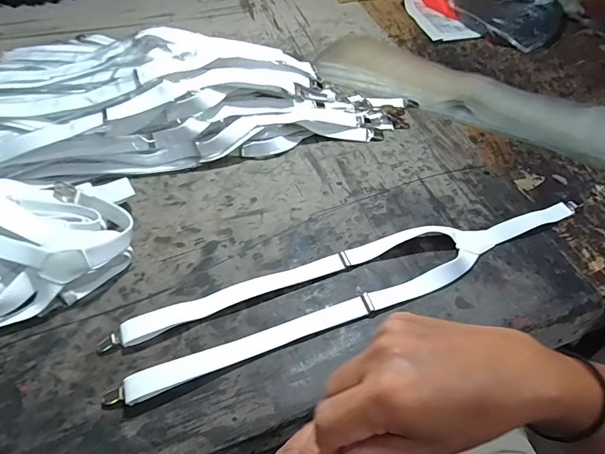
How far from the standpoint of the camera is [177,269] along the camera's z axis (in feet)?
1.80

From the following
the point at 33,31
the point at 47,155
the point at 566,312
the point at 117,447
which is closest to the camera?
the point at 117,447

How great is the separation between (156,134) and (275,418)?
46.4 centimetres

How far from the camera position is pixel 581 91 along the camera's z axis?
745mm

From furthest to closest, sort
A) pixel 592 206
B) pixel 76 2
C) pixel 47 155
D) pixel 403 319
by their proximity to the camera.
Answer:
1. pixel 76 2
2. pixel 47 155
3. pixel 592 206
4. pixel 403 319

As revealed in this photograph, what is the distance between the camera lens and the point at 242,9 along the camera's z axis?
3.398 feet

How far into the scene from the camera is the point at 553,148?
0.68 m

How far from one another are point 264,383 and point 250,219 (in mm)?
245

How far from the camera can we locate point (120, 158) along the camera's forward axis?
2.163ft

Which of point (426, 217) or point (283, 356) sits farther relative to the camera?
point (426, 217)

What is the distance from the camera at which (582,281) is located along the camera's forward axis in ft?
1.62

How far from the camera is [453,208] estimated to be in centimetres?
59.3

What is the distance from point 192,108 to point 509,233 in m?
0.52

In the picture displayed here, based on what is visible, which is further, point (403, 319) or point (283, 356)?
point (283, 356)

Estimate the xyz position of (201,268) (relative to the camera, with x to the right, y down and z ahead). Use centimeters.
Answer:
(-13.4, 5.6, 54.6)

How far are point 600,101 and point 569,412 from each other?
30.77 inches

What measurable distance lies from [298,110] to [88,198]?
0.35 metres

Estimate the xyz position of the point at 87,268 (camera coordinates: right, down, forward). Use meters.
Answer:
(-0.256, 0.050, 0.498)

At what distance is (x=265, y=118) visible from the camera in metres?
0.67

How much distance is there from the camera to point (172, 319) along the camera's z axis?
1.615ft

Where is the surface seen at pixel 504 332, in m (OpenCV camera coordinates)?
(0.119, 0.062, 0.222)

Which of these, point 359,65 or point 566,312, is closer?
point 566,312

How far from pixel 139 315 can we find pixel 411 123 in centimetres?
55.4
